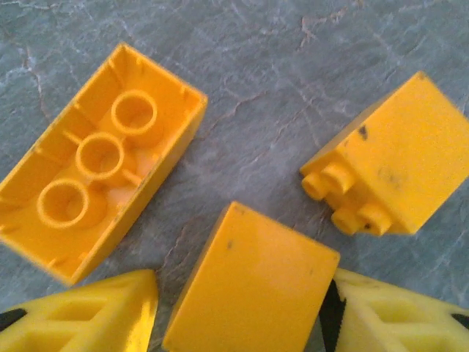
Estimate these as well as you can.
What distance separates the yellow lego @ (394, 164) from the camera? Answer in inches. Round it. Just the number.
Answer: 3
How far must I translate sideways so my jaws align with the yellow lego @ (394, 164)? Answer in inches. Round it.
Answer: right: 2
